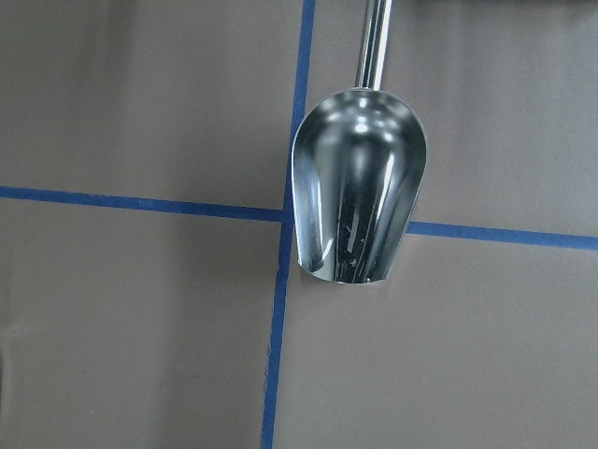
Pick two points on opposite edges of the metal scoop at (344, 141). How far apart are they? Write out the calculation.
Real size ≈ 9.5 cm
Opposite edges: (293, 141), (425, 141)
Size in the image = 425 - 293 = 132 px
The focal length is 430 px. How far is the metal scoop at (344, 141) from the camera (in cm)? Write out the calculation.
Distance = focal length * real size / size in the image = 430 * 9.5 / 132 = 30.9 cm
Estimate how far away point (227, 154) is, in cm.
36.3
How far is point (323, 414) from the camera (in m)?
0.353
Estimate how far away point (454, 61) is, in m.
0.348
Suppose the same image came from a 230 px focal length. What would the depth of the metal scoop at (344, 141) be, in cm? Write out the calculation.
Distance = focal length * real size / size in the image = 230 * 9.5 / 132 = 16.6 cm
